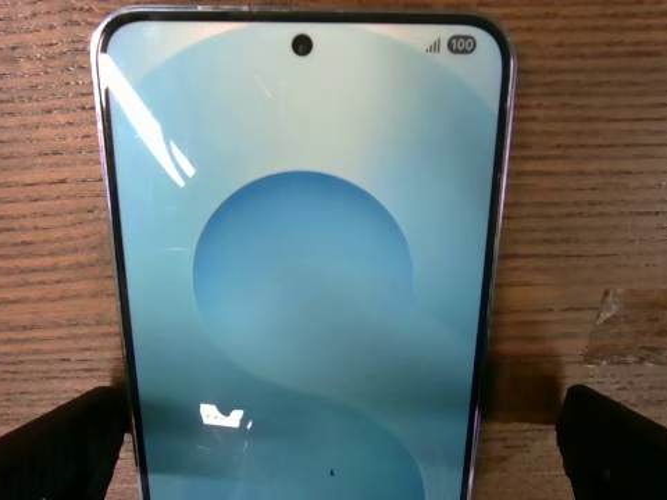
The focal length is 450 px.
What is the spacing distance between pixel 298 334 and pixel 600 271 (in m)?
0.063

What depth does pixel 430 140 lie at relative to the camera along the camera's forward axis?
3.07 inches

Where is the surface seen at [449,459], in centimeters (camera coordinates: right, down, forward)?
(2.4, 4.4, 9.3)

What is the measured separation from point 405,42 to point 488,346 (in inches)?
2.43

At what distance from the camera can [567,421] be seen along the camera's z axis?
0.301 feet

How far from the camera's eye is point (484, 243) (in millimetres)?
82

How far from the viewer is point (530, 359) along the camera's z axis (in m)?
0.095

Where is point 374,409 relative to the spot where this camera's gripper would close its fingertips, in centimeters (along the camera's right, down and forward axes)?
(0.7, -0.2, -0.6)

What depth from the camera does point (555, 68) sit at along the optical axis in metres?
0.081

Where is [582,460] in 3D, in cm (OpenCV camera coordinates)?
(4.9, 4.1, 8.5)

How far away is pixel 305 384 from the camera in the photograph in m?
0.088

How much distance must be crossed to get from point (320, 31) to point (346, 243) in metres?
0.036

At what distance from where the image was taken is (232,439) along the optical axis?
0.301 feet

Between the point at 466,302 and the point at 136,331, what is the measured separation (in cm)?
6.3

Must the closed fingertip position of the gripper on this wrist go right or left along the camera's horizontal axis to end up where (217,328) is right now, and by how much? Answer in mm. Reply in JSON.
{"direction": "left", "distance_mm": 24}

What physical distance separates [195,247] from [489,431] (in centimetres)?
7.4

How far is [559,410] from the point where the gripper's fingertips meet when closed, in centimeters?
4.8

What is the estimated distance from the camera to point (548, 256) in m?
0.090

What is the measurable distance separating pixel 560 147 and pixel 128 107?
3.12 inches

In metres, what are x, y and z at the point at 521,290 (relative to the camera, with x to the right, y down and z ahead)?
(0.039, 0.008, 0.091)

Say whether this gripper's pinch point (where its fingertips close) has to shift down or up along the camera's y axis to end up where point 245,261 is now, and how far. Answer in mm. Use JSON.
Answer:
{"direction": "up", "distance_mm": 32}

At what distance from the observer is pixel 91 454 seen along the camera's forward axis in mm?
85
